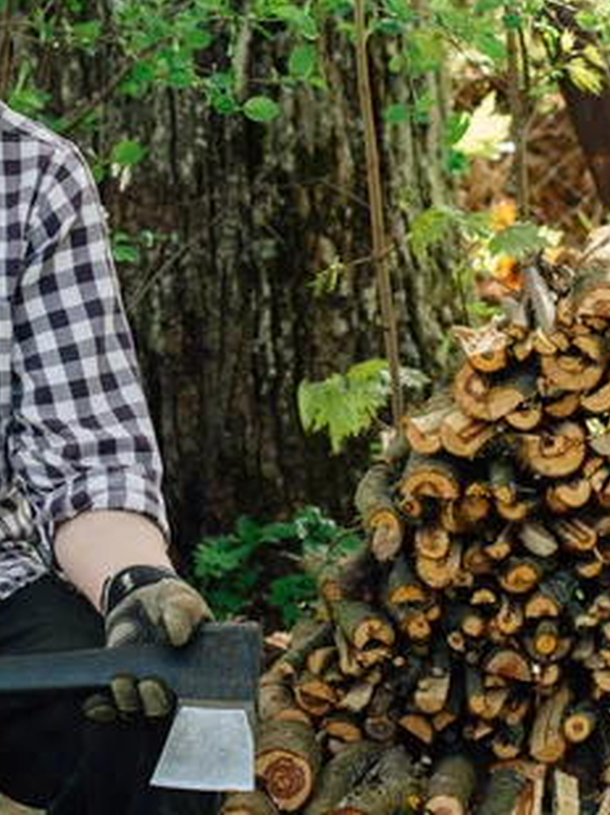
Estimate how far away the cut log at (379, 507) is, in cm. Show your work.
Endpoints: (370, 467), (389, 559)
True span ≈ 15.3 cm
Span in the image = sqrt((389 - 370)^2 + (559 - 467)^2) = 94 px
Focal length ≈ 1860 px
Depth = focal length * true span / span in the image = 1860 * 15.3 / 94 = 302.7 cm
